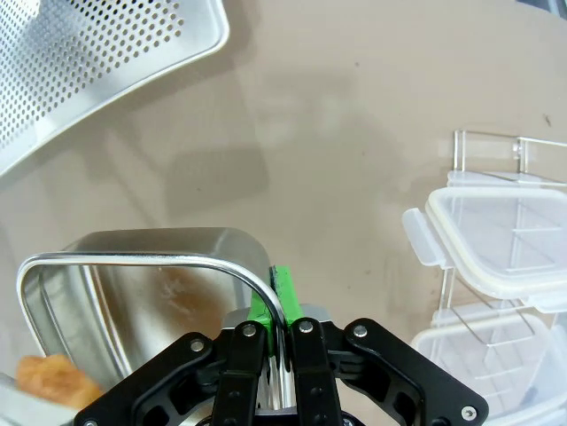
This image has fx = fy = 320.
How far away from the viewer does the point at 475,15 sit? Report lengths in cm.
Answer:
25
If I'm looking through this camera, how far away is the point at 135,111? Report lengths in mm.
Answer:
303
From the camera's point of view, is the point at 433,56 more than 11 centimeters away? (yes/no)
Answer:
Yes
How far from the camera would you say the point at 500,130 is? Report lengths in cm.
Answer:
28
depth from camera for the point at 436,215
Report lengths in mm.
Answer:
236
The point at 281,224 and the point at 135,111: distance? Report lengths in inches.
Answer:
8
